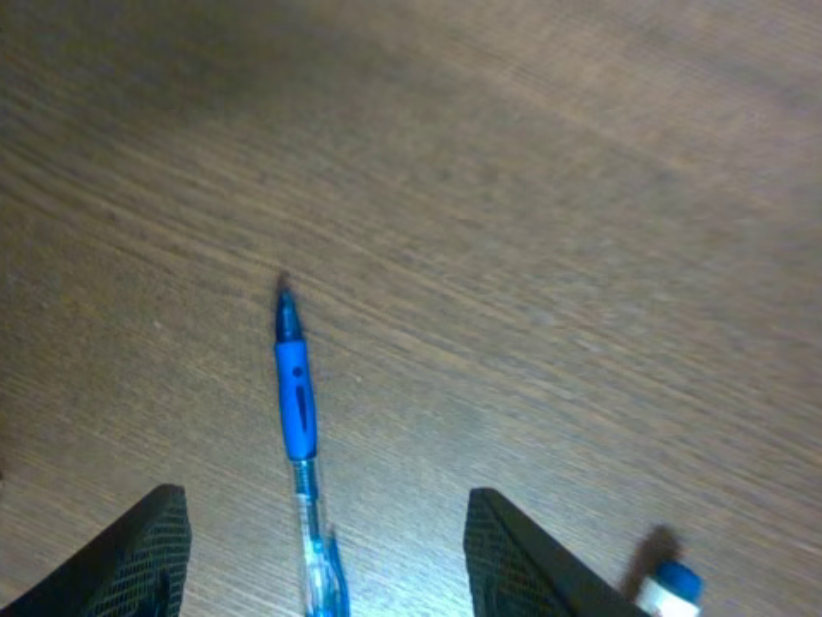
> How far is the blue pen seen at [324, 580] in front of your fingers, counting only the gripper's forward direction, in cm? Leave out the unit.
7.0
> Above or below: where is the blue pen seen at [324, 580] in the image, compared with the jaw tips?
below
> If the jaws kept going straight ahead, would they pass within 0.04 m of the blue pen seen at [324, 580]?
no
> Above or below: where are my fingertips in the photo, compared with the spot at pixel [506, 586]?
above
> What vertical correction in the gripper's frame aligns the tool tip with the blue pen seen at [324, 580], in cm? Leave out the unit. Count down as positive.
10.3
